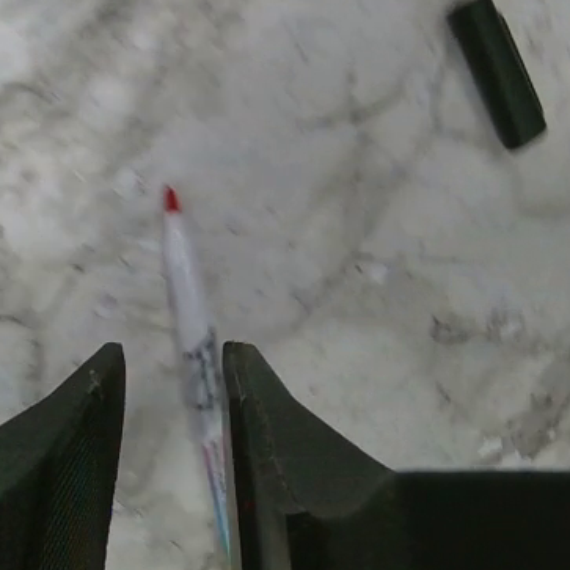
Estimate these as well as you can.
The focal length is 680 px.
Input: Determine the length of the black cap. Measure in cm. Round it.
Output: about 4 cm
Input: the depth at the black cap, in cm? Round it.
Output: about 18 cm
